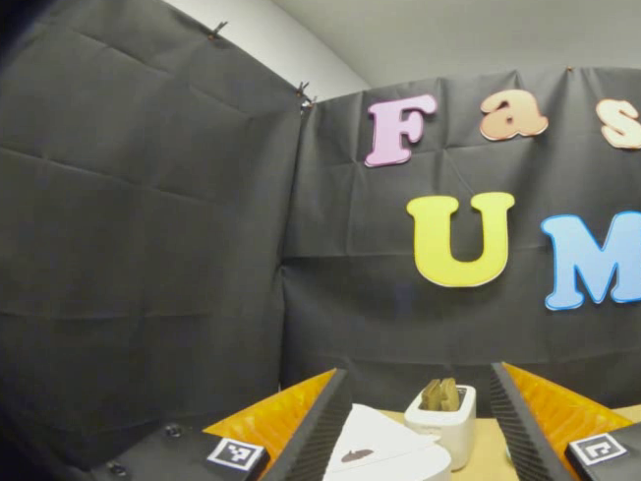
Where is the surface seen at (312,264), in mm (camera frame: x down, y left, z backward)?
(103, 35, -1224)

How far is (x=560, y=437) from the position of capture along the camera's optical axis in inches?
2.26

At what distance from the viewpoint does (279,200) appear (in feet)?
4.411

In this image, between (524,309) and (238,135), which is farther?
(238,135)

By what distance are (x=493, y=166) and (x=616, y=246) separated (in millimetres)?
514

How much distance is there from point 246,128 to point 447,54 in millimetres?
2316

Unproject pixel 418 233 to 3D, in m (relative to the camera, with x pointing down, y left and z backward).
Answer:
(-0.026, -0.321, -0.996)

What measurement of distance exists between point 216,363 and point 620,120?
1737 mm

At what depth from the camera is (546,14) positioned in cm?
133.2

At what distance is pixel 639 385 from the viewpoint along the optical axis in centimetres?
44.4

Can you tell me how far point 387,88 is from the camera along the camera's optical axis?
4.212 feet

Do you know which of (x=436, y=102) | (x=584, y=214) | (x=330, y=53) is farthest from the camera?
(x=330, y=53)

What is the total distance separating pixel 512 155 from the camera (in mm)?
868

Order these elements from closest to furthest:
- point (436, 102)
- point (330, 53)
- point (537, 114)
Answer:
point (537, 114), point (436, 102), point (330, 53)

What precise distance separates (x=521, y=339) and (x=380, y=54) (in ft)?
10.155

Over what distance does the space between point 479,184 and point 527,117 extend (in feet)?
1.176

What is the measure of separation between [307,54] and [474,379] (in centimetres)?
297.3

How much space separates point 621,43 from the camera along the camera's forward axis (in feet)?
3.702

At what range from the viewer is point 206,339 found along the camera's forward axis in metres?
0.983

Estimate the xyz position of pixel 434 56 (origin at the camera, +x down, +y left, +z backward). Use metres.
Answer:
(-2.036, -0.951, -2.405)

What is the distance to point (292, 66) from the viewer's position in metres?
2.271

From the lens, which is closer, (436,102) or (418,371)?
(418,371)
